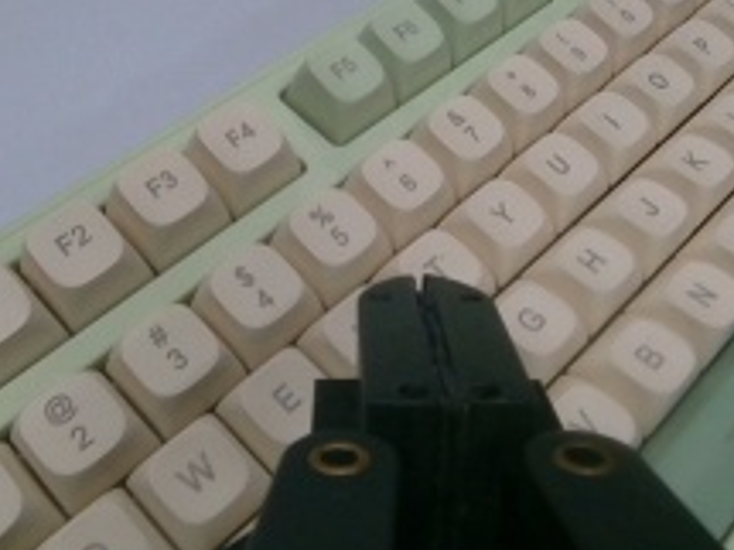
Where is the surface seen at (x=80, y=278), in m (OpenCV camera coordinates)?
(-0.050, 0.001, 0.128)

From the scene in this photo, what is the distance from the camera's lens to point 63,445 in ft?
0.372

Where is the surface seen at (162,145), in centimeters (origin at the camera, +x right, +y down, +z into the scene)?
(-3.9, -2.5, 14.2)

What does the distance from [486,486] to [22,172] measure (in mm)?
158

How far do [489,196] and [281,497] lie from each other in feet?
0.321

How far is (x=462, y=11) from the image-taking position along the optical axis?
0.173 meters

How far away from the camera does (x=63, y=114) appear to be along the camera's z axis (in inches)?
7.87

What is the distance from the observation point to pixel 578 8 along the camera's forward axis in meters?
0.183

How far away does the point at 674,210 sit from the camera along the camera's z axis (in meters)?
0.153

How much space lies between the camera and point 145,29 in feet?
0.725

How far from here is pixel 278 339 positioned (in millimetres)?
131

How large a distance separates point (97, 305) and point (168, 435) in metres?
0.028

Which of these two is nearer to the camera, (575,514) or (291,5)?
(575,514)

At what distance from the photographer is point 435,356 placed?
8.3 centimetres

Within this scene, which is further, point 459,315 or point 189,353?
point 189,353

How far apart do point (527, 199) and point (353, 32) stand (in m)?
0.058

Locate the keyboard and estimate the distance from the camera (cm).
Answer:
[643, 210], 15.3 cm
